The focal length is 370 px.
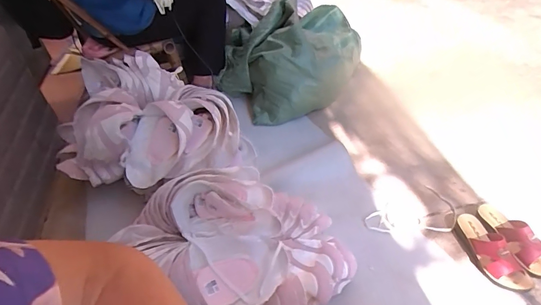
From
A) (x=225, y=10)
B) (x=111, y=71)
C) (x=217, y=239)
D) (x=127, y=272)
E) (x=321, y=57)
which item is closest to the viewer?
(x=127, y=272)

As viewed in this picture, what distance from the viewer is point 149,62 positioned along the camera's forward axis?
1.123 meters

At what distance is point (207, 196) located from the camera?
2.452 ft

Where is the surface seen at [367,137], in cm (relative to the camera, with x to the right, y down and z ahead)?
(33.9, -5.0, 124.4)

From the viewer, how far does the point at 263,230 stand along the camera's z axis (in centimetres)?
73.5

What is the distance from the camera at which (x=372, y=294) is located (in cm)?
84.0

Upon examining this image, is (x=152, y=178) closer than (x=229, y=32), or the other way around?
(x=152, y=178)

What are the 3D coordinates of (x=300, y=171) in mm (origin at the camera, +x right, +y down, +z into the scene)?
(94, 58, 1129)

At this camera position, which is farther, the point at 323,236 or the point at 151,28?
the point at 151,28

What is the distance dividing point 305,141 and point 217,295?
651mm

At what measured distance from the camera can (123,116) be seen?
35.41 inches

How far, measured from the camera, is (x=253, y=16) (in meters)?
1.483

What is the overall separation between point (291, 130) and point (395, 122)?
1.251 ft

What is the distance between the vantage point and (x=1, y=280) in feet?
0.676

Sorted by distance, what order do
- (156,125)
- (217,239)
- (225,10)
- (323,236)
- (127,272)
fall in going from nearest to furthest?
(127,272), (217,239), (323,236), (156,125), (225,10)

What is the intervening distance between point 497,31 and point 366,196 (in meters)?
1.379

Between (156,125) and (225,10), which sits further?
(225,10)

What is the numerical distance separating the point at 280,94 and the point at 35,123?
0.726 meters

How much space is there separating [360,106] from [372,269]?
688 mm

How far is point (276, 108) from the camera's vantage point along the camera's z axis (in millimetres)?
1261

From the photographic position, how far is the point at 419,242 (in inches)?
35.69

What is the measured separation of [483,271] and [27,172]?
1.225 meters

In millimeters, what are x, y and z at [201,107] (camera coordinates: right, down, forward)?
(-177, -118, 982)
